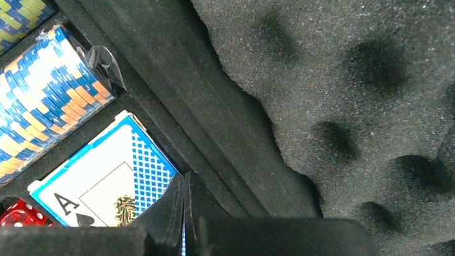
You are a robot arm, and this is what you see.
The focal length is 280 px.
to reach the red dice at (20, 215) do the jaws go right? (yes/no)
No.
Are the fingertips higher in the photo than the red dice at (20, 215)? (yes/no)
Yes.
